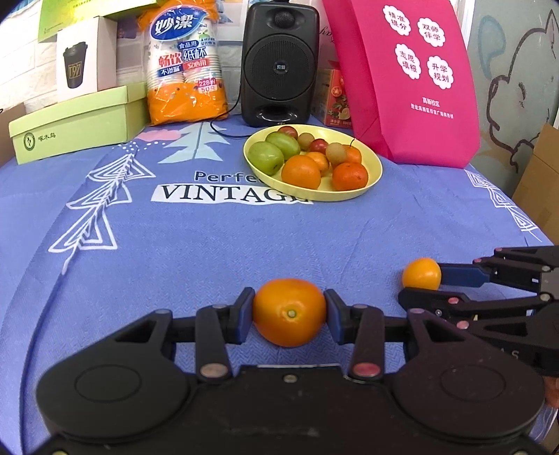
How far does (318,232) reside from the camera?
0.239 m

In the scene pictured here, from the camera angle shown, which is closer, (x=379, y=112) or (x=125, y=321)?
(x=125, y=321)

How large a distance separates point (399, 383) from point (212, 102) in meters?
0.472

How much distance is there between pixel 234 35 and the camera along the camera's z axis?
0.409 metres

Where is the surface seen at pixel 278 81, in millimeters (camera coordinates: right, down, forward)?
(-18, -245, 379)

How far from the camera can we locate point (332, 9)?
1.147 feet

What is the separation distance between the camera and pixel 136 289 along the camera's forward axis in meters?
0.162

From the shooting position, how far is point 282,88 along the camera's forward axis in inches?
15.23

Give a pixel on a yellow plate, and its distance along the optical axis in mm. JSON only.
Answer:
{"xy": [375, 174], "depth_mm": 315}

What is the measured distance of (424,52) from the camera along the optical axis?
0.366m

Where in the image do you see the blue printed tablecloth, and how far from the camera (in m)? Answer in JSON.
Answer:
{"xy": [244, 237], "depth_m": 0.221}

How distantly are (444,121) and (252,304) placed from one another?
477 mm

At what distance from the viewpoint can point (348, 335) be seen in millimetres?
102

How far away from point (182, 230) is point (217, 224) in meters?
0.032

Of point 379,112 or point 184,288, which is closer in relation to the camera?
point 184,288

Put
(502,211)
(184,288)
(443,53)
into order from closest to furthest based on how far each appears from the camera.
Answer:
(184,288) → (502,211) → (443,53)

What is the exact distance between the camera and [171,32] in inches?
12.50

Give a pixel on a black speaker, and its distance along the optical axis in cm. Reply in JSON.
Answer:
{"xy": [279, 63], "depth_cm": 36.0}

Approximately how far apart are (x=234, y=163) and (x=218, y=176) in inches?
1.53

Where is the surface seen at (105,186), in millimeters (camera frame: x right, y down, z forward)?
(-217, -52, 250)
